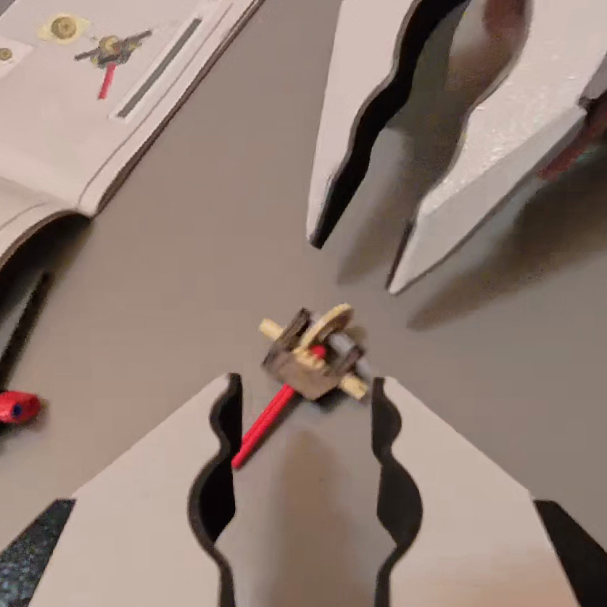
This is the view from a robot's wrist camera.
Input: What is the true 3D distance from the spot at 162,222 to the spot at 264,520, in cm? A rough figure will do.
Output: 12 cm
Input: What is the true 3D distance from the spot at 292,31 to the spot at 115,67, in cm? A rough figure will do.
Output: 8 cm
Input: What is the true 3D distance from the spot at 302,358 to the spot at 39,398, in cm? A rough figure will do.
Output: 9 cm
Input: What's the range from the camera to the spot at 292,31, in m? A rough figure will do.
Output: Estimated at 0.29 m.
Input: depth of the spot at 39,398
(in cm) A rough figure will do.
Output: That's 19 cm.
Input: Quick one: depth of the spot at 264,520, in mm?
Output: That's 166 mm.
